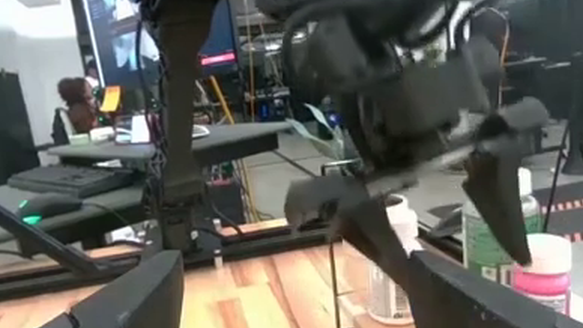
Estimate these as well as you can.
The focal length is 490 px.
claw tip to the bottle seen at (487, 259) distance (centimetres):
37.5
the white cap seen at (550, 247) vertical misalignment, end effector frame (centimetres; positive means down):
+11.1
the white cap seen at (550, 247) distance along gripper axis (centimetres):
21.7
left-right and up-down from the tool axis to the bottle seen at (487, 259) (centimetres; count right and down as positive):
[+19.4, +15.7]
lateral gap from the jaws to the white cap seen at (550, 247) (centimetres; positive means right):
+20.5
